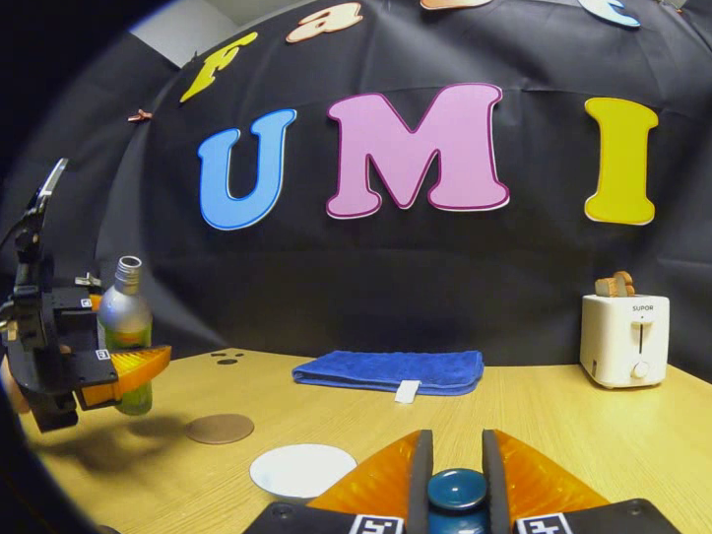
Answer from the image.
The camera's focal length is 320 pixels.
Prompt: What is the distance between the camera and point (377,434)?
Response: It's 34.4 centimeters away.

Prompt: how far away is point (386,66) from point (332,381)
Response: Roughly 80.8 centimeters.

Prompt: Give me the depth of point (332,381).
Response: Its depth is about 57.8 centimeters.

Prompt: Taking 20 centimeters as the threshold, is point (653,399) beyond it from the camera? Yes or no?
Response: Yes.

